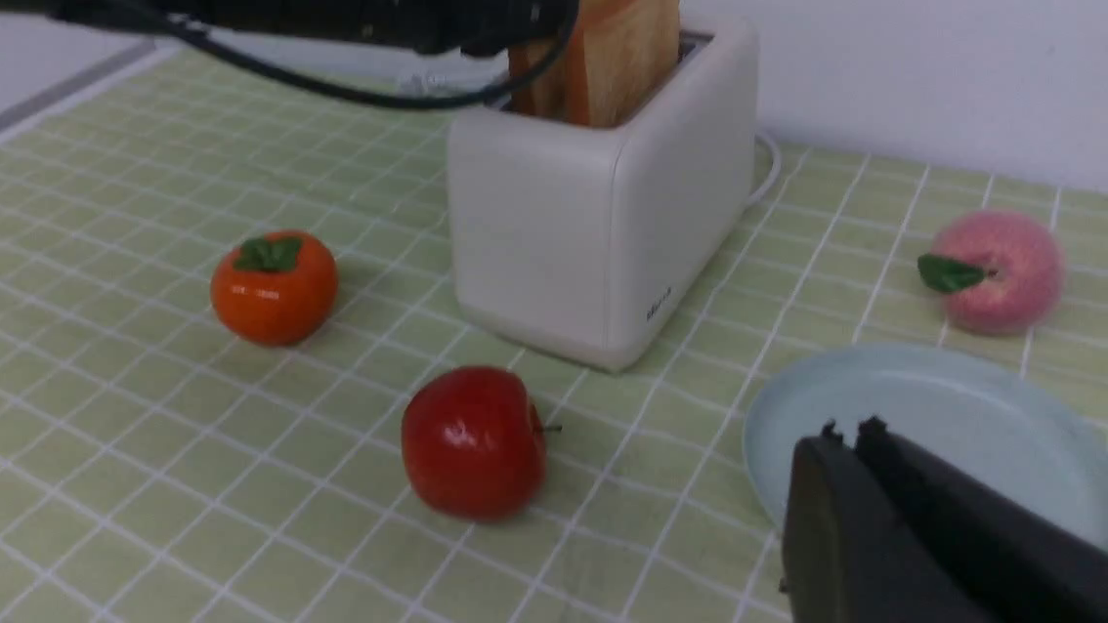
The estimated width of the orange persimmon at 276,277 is 0.085 m.
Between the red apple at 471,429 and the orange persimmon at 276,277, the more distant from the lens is the orange persimmon.
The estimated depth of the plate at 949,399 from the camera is 0.527 m.
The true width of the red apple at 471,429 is 0.075 m.
